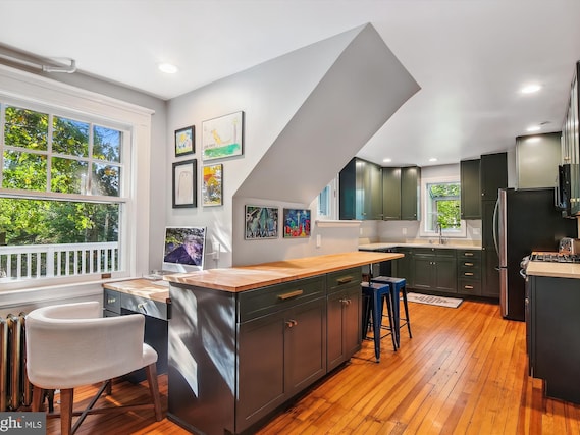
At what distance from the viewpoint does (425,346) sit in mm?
3321

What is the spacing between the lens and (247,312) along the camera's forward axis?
1873 millimetres

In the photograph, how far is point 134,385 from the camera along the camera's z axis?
261 centimetres

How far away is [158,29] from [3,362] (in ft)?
7.36

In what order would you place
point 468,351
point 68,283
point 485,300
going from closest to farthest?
point 68,283 < point 468,351 < point 485,300

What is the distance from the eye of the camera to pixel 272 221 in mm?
2990

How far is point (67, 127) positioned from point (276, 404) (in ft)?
8.46

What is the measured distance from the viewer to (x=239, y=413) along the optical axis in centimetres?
184

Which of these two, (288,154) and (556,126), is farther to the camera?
(556,126)

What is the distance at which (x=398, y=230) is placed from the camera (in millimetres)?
6618

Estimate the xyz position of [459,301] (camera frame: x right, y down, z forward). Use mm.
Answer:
(2720, 1340, 5269)

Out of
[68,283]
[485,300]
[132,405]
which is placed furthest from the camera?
[485,300]

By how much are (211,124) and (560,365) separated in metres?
3.17

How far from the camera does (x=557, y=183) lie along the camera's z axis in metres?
3.32

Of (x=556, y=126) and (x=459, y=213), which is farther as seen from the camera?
(x=459, y=213)

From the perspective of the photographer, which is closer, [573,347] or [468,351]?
[573,347]

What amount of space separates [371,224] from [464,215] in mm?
1693

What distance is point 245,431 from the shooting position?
1.92 m

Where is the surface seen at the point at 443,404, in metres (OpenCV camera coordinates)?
(1.06, 1.28, 2.25)

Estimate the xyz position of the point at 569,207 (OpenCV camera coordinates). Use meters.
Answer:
(2.44, -0.09, 2.83)

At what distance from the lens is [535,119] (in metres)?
3.70

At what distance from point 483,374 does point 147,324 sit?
2777 millimetres

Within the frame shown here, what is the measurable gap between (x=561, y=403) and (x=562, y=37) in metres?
2.49
